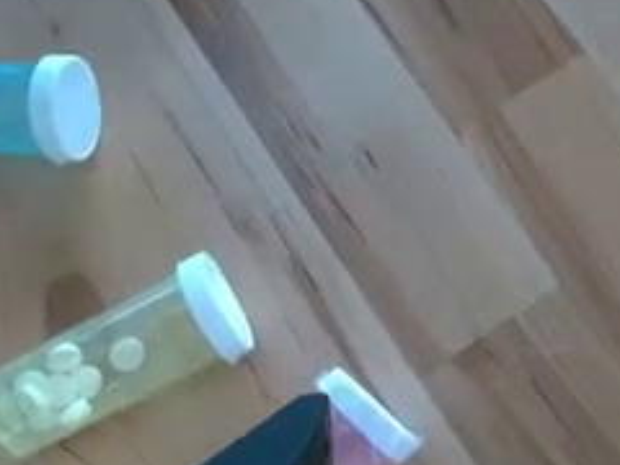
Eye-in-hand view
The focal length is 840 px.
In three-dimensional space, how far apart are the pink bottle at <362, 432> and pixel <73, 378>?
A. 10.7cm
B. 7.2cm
B
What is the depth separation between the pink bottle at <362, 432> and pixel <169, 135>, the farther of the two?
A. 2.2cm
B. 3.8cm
B
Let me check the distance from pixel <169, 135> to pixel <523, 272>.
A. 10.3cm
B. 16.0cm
A
